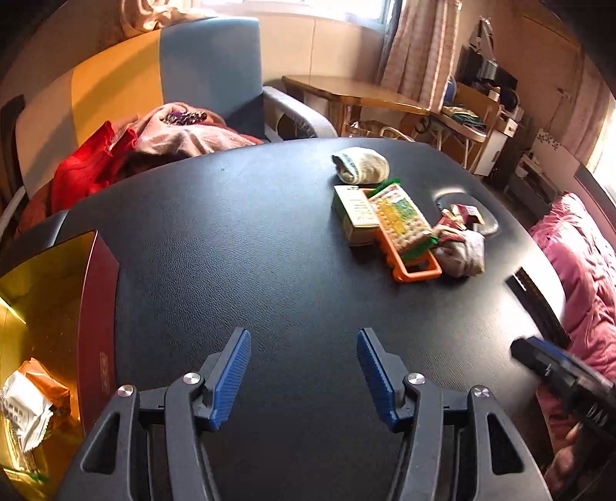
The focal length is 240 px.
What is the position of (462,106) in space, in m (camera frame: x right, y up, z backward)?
(1.184, 1.213, -1.139)

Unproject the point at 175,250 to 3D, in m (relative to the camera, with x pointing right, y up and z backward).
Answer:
(-0.138, 0.021, -0.230)

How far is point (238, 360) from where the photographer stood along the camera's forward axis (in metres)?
0.098

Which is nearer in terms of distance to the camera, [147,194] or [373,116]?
[147,194]

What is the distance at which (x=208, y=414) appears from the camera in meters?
0.063

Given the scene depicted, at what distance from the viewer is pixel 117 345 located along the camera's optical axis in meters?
0.159

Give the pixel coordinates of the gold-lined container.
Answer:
(42, 308)

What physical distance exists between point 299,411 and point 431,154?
589 mm

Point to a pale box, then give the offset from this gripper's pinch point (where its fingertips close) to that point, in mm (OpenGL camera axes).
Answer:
[354,216], offset (54, 90, -108)

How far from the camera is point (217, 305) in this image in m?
0.198

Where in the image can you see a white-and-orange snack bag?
(27,405)

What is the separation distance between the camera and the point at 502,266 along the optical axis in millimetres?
266

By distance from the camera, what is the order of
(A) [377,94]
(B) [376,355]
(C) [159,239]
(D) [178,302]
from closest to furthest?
(B) [376,355] → (D) [178,302] → (C) [159,239] → (A) [377,94]

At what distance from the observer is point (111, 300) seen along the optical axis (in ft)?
0.565

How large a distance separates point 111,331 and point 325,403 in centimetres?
19.6

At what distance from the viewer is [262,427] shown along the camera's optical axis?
0.142 m

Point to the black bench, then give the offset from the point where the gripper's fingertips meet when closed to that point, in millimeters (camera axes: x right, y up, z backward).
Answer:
(270, 239), offset (-35, 66, -118)

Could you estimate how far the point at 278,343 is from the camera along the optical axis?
7.23 inches

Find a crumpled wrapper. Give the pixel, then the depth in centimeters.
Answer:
[462,251], 21.7 centimeters

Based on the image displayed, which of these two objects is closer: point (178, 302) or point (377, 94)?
point (178, 302)

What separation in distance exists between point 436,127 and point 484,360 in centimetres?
159.8

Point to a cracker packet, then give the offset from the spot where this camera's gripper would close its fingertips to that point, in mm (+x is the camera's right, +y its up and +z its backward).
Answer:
(400, 220), offset (106, 88, -106)

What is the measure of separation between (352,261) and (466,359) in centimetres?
15.9
